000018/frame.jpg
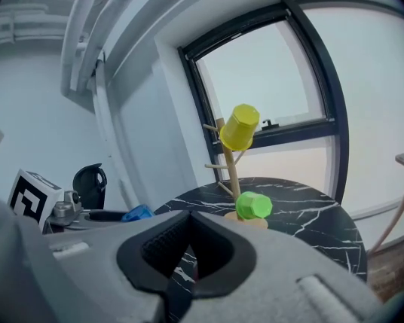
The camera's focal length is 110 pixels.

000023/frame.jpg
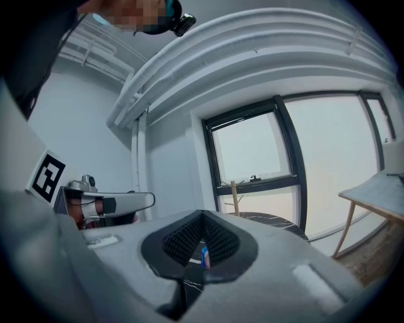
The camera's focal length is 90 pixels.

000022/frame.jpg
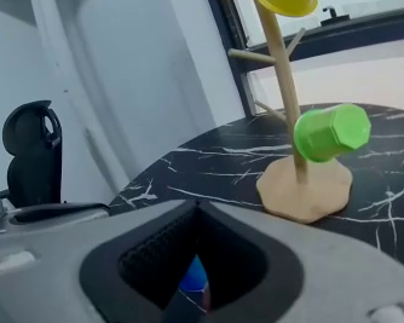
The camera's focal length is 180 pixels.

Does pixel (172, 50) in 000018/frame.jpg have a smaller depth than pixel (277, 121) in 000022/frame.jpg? No.
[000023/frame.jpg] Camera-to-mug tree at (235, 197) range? Approx. 45.1 cm.
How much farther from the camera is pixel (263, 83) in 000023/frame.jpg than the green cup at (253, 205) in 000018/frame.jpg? 39.0 cm.
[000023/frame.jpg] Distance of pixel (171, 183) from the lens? Approx. 100.4 cm.
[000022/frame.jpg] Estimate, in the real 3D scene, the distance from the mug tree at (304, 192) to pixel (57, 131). Approx. 80.6 cm.
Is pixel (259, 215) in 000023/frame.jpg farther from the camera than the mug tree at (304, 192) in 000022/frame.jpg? Yes.
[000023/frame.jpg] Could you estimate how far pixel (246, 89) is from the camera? Approx. 70.2 cm.
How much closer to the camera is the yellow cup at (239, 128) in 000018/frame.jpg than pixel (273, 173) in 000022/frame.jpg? 15.7 cm.
